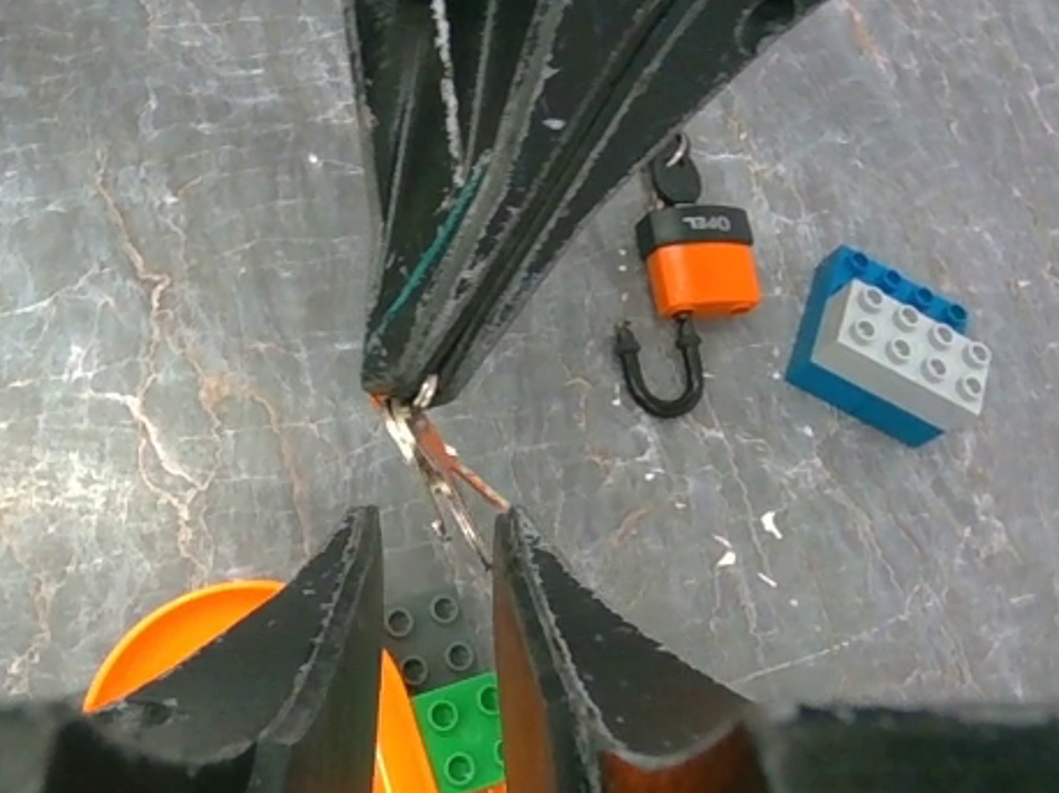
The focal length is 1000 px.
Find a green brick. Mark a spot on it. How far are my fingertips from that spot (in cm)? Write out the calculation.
Where the fingertips would meet: at (437, 523), depth: about 15.0 cm
Green brick: at (456, 708), depth: about 29.8 cm
Ahead = object depth - fingertip depth = 29.8 - 15.0 = 14.8 cm
Right of the fingertips: about 0.4 cm
Down from the fingertips: about 7.2 cm
Distance = sqrt(ahead^2 + right^2 + down^2) = sqrt(14.8^2 + 0.4^2 + 7.2^2) = 16.5 cm
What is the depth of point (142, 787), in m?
0.041
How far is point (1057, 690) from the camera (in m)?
0.393
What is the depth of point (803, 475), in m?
0.398
